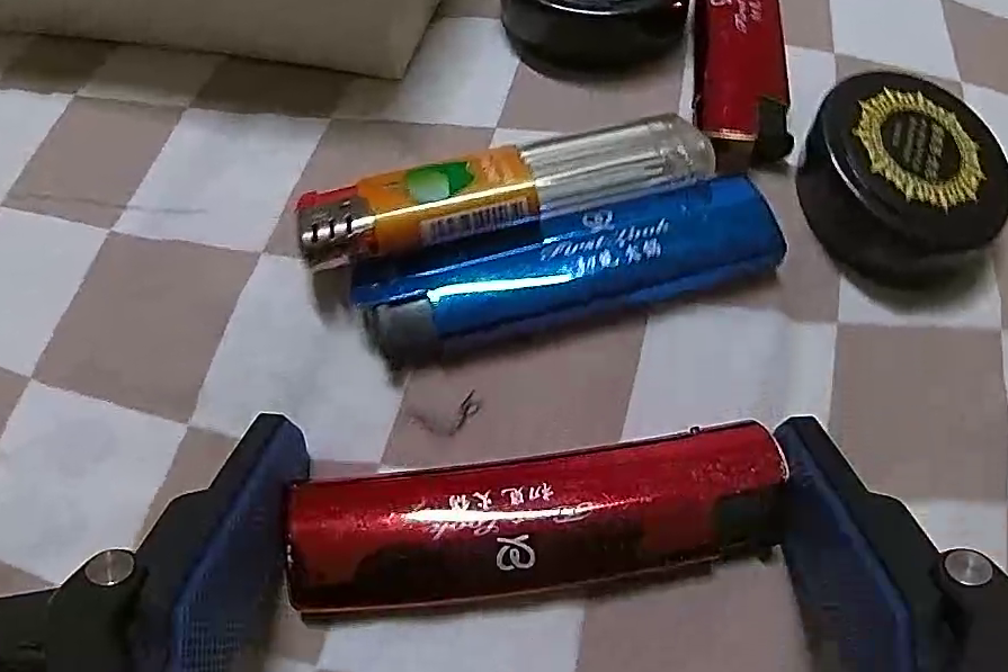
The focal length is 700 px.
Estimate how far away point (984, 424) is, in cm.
11.2
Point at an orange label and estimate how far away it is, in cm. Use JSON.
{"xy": [500, 190], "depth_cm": 12.5}
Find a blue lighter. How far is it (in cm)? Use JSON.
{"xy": [579, 275], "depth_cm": 12.2}
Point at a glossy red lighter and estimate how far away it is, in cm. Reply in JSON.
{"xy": [534, 534], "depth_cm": 9.5}
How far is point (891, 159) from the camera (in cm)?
12.7
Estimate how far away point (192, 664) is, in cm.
6.1
